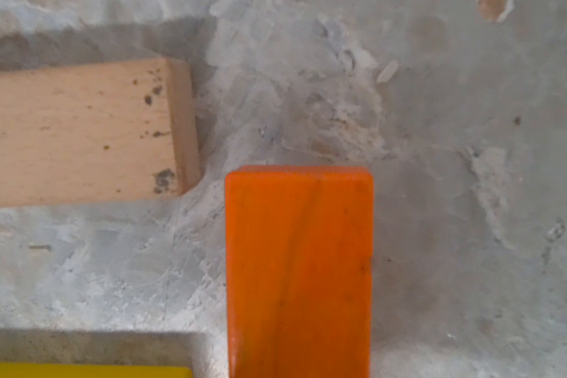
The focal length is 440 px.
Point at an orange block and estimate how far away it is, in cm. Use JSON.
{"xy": [299, 297], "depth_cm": 8.1}
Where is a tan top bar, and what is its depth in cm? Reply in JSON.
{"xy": [0, 138], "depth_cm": 10.4}
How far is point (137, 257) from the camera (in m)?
0.122
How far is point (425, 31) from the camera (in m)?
0.107
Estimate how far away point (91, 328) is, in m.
0.127
